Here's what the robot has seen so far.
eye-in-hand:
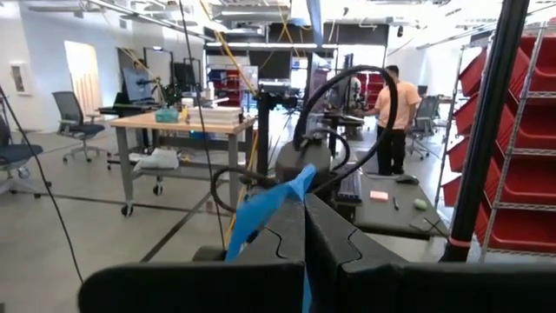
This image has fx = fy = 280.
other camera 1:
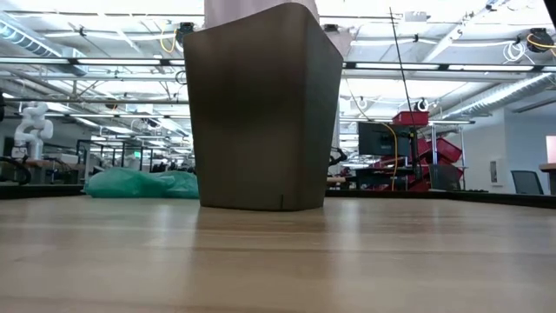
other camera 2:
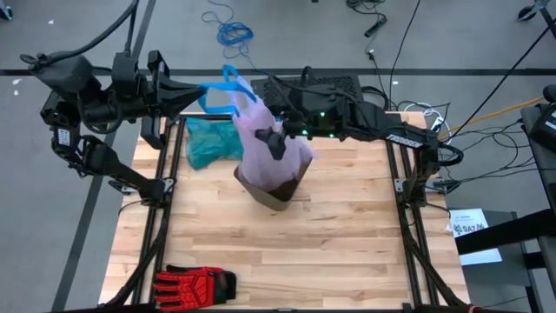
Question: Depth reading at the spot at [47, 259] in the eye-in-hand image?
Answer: 2.23 metres

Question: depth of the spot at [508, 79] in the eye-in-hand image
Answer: 0.57 metres

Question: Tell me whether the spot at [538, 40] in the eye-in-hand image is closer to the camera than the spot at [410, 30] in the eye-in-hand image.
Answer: Yes

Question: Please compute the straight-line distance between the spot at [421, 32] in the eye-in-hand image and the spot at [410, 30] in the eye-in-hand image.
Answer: 0.18 metres

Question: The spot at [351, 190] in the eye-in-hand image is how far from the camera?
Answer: 1.15 metres

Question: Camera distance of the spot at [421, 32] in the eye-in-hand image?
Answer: 5.21 metres

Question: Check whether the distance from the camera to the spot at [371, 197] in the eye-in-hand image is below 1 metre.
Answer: No

